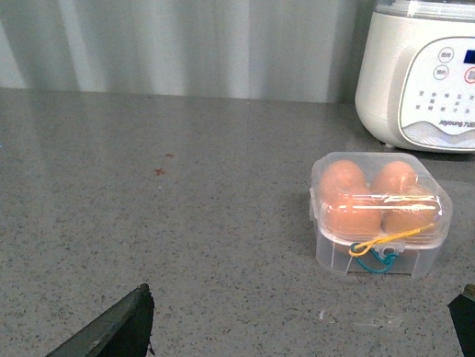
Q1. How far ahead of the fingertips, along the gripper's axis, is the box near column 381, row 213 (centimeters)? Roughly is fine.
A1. about 16 centimeters

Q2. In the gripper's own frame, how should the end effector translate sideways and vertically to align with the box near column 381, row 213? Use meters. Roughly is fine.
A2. right: 0.07 meters, down: 0.06 meters

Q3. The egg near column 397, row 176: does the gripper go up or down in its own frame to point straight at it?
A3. down

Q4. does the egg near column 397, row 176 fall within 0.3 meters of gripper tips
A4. yes

